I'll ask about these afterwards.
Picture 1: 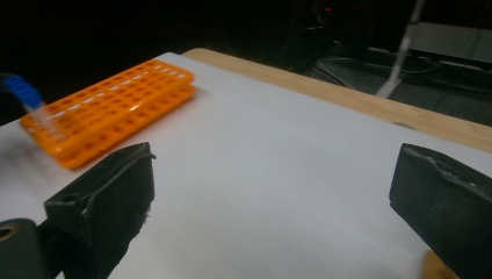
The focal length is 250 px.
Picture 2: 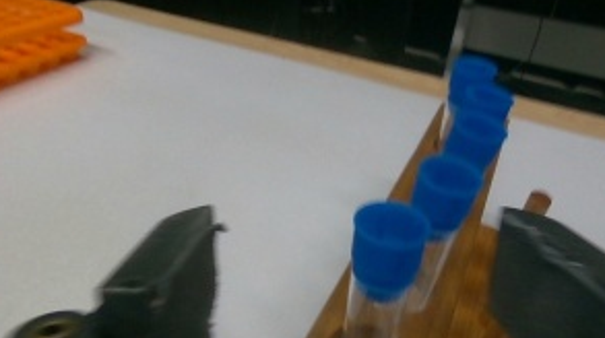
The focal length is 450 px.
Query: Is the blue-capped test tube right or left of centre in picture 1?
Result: Left.
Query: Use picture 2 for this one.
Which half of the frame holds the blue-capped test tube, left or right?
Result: Right.
